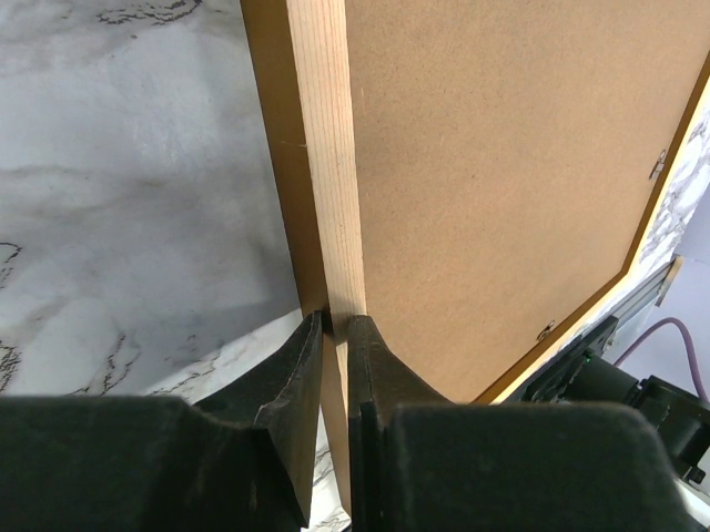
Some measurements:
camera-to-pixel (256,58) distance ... 105 millimeters
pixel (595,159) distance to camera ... 244 millimeters
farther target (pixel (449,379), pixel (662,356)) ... pixel (662,356)
